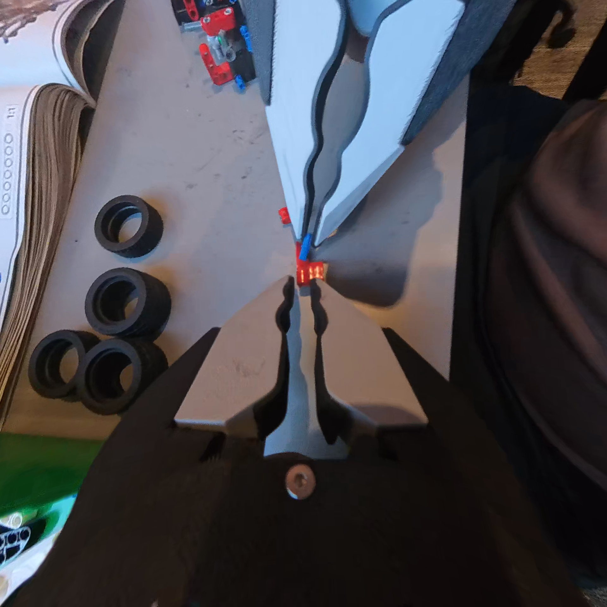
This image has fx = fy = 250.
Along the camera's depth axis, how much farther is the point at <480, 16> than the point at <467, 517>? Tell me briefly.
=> I'd say 37 mm.
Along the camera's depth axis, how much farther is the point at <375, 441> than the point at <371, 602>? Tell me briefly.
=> I'd say 23 mm.
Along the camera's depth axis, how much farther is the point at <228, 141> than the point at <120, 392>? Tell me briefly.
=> I'd say 31 mm.
